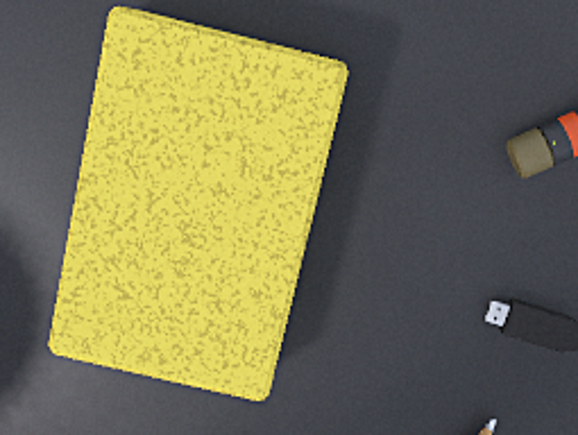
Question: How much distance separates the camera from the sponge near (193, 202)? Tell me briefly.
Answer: 0.264 m.

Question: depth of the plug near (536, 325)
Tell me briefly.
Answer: 0.289 m or so.

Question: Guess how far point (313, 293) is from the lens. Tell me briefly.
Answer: Point (313, 293) sits about 0.298 m away.

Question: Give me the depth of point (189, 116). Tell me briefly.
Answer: It's roughly 0.258 m from the lens.

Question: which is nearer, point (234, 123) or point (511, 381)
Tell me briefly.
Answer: It's point (234, 123).

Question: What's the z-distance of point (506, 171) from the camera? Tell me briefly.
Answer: 0.286 m, roughly.

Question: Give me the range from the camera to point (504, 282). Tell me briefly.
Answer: Around 0.294 m.

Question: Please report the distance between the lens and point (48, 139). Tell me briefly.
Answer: It's 0.291 m away.

